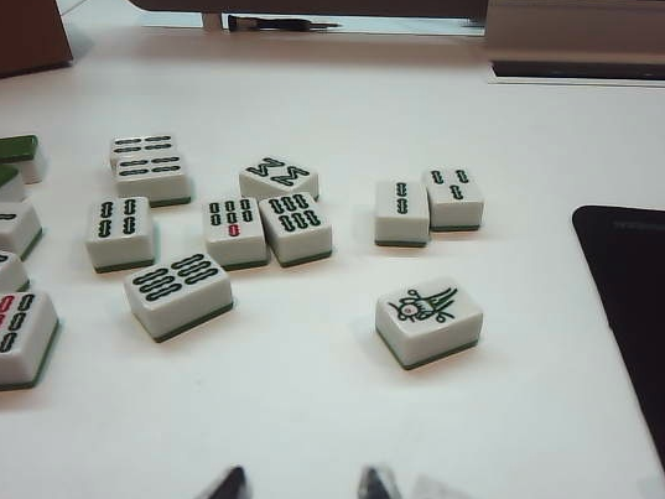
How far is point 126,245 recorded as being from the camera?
319mm

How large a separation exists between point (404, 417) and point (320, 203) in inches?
7.14

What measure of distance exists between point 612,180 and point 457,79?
0.218 metres

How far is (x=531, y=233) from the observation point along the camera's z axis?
35.3 cm

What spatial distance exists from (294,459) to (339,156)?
26.7cm

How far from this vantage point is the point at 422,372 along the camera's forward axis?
10.33 inches

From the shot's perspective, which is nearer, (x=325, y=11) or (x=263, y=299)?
(x=263, y=299)

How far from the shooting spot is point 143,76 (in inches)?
22.88

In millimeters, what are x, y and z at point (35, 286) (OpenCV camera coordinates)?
(-162, 21, 317)

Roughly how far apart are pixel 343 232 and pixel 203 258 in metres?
0.095

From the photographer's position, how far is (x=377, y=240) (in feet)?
1.128

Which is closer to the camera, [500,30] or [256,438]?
[256,438]

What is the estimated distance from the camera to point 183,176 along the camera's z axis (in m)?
0.375

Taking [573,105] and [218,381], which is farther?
[573,105]

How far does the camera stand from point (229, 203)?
34.3 centimetres

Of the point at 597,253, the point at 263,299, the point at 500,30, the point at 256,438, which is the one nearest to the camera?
the point at 256,438

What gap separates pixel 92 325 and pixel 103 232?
0.056 m

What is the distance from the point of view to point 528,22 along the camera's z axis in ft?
2.061

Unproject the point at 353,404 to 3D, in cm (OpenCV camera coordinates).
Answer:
(0.9, 6.9, 24.8)

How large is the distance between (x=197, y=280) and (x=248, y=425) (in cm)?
8.1

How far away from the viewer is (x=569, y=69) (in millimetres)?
595

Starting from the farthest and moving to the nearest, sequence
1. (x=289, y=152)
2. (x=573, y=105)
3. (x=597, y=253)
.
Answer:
(x=573, y=105), (x=289, y=152), (x=597, y=253)

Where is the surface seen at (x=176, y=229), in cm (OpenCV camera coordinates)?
(-9.9, -1.2, 36.2)
